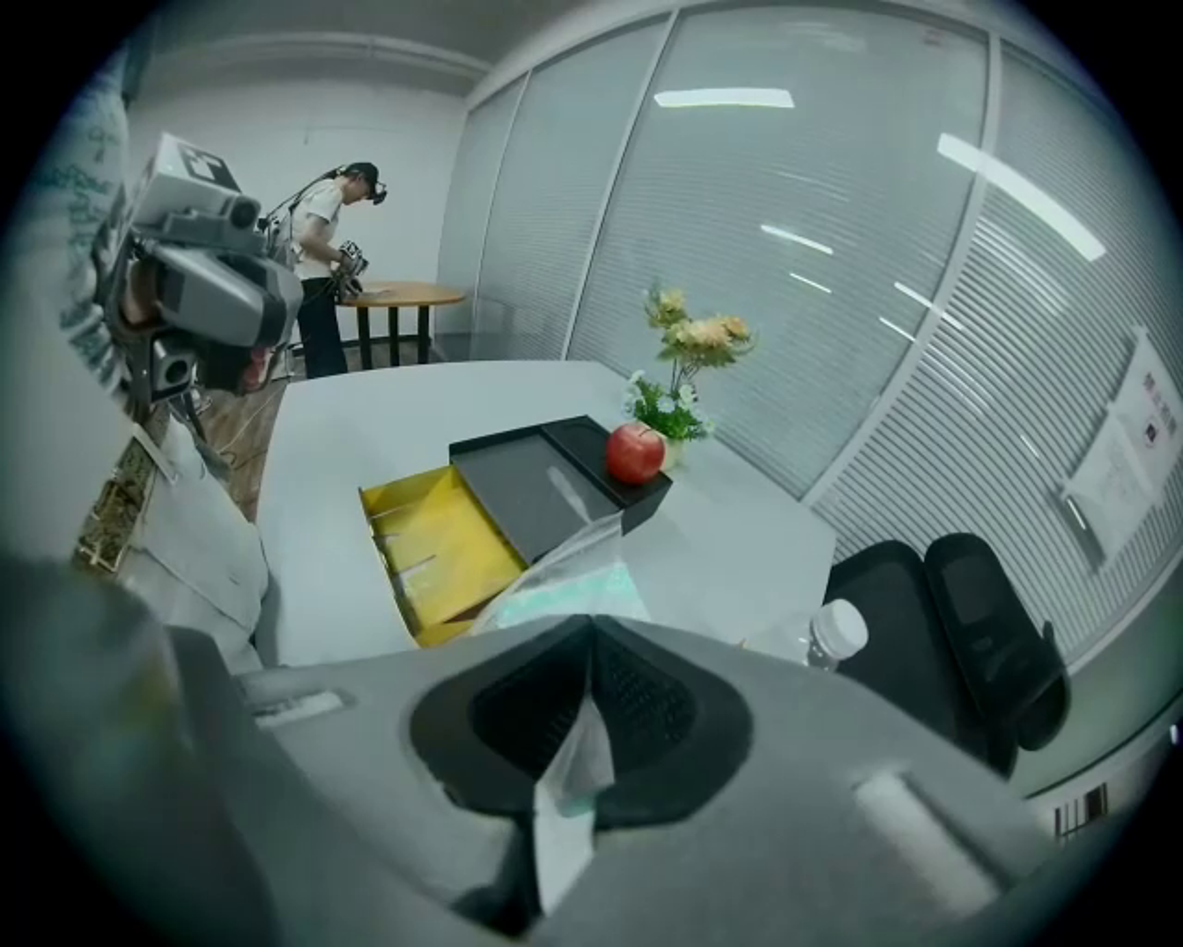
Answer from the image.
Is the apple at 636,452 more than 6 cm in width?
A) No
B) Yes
B

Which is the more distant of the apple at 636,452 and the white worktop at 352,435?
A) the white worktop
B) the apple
A

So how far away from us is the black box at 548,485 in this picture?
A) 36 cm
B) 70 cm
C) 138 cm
A

